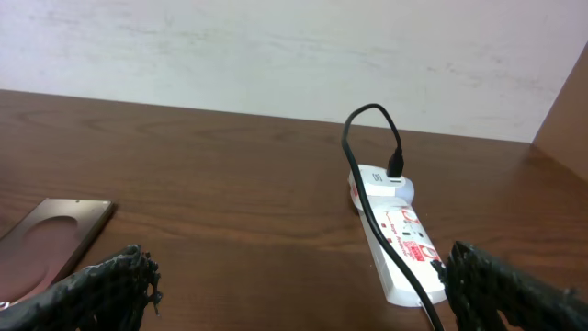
**how much to nudge the hand left or right for the white power strip near (x=390, y=191)
Roughly is fine.**
11 cm right

**How far away along the pointing direction is the white power strip near (x=390, y=191) from the gripper fingertips? Roughly is fine.**
approximately 21 cm

